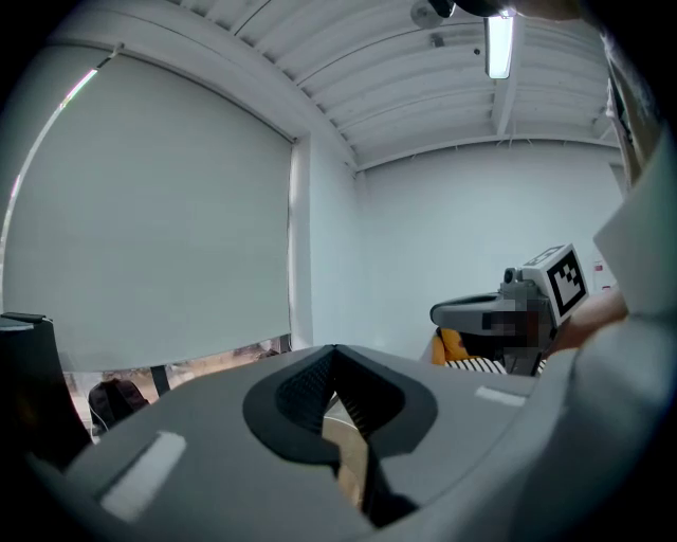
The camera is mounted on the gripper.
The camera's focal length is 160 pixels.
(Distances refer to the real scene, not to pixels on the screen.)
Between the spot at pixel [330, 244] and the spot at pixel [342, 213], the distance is 0.47 m.
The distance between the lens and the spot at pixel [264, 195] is 1.10 m.
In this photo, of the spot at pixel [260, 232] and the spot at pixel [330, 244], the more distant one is the spot at pixel [330, 244].
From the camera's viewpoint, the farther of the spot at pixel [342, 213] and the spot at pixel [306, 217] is the spot at pixel [342, 213].
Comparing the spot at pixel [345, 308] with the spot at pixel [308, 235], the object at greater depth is the spot at pixel [345, 308].
